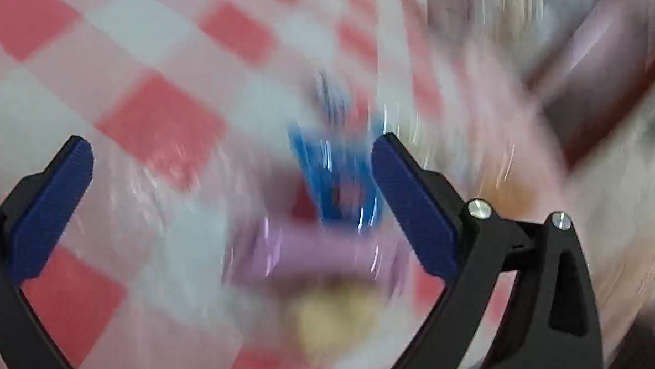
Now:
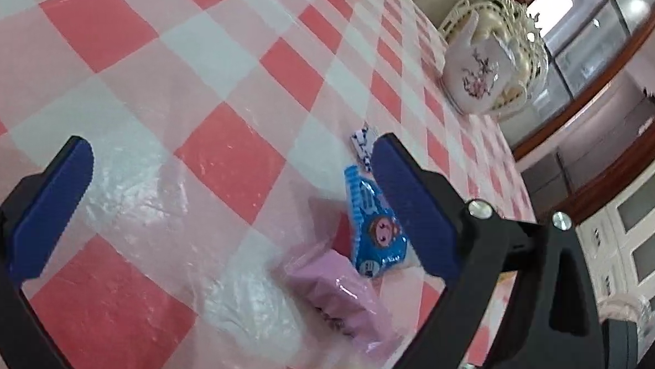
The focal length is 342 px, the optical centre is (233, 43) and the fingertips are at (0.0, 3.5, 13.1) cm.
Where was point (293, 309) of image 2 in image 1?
[246, 284]
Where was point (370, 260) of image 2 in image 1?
[332, 222]
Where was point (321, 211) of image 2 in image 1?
[274, 173]
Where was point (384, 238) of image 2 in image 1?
[350, 199]
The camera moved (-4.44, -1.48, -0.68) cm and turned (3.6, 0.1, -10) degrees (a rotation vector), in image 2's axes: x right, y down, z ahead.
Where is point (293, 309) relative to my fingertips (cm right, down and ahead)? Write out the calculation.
Match in image 1: (246, 284)
Lens distortion: too large to triangulate
Depth: about 13.3 cm
Right of the camera: about 3.0 cm
Down from the camera: about 13.5 cm
From the fingertips = (right, down, depth) - fingertips = (3.0, 13.5, 13.3) - (0.0, 3.5, 13.1) = (3.0, 10.0, 0.2) cm
Would closing now pinch that exact spot? no
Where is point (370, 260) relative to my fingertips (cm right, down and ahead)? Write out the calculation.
Match in image 1: (332, 222)
Lens distortion: too large to triangulate
Depth: about 15.6 cm
Right of the camera: about 7.9 cm
Down from the camera: about 12.4 cm
From the fingertips = (right, down, depth) - fingertips = (7.9, 12.4, 15.6) - (0.0, 3.5, 13.1) = (7.9, 8.9, 2.5) cm
Would closing now pinch that exact spot? no
